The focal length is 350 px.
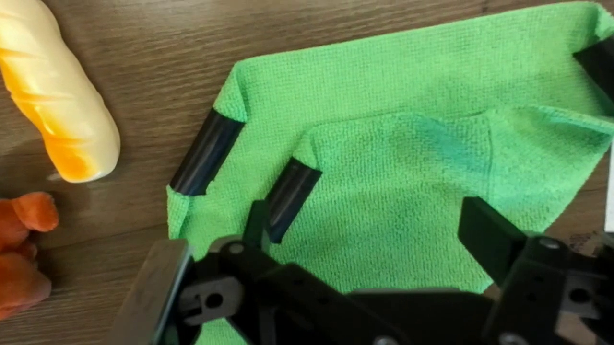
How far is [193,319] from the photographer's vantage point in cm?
11.0

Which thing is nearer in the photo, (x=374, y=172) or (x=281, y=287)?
(x=281, y=287)

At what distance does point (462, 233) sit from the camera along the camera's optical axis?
0.161 m

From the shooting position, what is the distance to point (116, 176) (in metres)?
0.198

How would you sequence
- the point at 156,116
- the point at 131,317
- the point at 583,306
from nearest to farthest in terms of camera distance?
1. the point at 131,317
2. the point at 583,306
3. the point at 156,116

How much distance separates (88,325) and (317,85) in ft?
0.685

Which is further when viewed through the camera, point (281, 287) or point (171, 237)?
point (171, 237)

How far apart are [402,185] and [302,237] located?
0.063 m

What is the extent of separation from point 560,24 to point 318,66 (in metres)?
0.119

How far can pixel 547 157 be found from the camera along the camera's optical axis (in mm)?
175

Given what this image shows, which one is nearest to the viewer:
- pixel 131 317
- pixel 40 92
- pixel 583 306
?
pixel 131 317

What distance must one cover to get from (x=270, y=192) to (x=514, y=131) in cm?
12.8

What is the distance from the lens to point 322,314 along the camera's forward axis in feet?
0.258

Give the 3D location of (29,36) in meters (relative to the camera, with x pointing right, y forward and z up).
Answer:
(-0.125, 0.157, 0.061)

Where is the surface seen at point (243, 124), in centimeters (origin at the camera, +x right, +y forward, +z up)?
(-3.4, 18.4, 2.6)

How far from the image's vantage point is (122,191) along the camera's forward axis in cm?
20.1

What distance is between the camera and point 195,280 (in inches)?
4.27

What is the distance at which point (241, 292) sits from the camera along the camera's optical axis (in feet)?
0.361

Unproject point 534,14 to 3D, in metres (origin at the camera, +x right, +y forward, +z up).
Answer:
(0.109, 0.171, 0.077)

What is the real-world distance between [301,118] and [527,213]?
0.424ft

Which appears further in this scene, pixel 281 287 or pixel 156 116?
pixel 156 116

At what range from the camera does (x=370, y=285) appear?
20.2cm

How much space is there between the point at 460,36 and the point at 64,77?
192 millimetres
